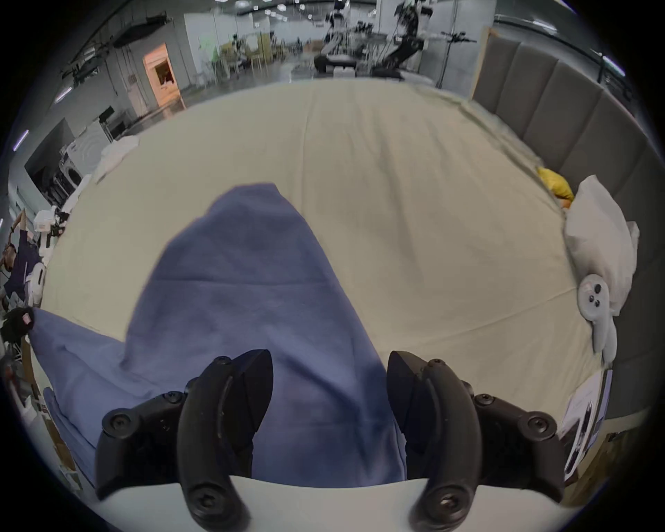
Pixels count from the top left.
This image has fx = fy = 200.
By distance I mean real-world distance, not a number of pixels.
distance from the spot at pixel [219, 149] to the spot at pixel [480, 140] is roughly 18.9in
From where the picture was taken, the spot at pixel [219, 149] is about 9.8in away.
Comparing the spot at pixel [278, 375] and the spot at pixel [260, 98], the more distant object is the spot at pixel [260, 98].
